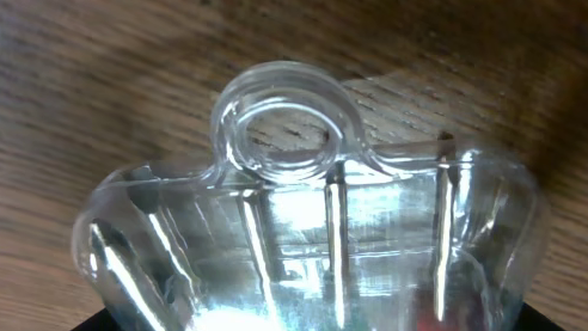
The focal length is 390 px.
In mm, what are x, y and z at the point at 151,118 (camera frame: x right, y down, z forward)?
(-24, -8, 66)

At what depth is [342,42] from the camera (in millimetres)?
56

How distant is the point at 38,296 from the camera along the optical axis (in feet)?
0.348

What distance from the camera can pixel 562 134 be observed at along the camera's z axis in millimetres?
63

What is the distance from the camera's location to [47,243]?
9.1cm

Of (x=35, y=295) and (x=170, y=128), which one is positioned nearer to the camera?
(x=170, y=128)

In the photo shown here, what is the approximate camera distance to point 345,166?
0.215 feet

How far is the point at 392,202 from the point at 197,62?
41 millimetres

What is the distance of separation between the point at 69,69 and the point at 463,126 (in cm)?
6.3

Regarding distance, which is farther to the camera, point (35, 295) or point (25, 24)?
point (35, 295)

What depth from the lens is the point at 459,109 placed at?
2.42 inches

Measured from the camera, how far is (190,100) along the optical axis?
6.4cm

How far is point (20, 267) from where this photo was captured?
97 mm

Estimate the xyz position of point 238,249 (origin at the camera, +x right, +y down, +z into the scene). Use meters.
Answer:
(-0.011, 0.016, 0.077)

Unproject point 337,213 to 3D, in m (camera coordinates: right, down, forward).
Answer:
(0.008, 0.009, 0.071)

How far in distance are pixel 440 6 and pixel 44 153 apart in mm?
72

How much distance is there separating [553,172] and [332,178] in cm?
4.2

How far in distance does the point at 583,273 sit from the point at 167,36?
0.103m

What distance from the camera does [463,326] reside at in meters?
0.083

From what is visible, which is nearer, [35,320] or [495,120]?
[495,120]

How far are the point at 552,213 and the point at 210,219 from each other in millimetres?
68
